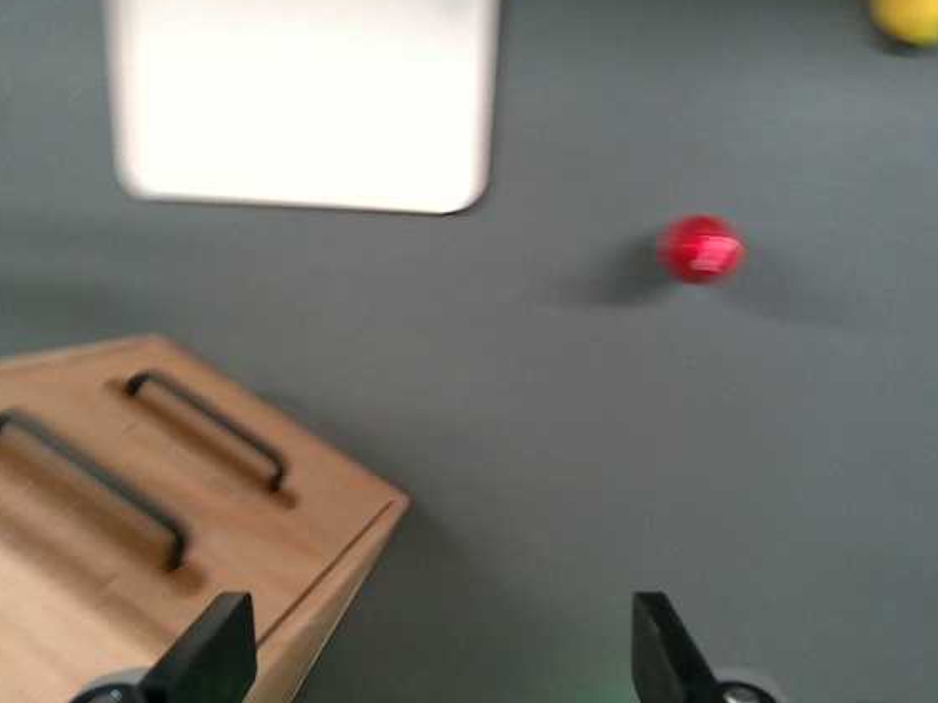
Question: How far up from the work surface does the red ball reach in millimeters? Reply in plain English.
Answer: It stands 171 mm high.

